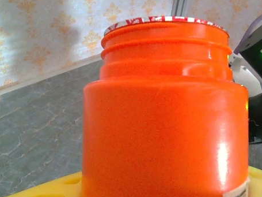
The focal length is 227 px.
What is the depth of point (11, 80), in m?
0.492
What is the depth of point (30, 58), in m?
0.502
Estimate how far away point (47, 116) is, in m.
0.422
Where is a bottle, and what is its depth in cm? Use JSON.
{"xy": [165, 127], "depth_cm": 5.3}
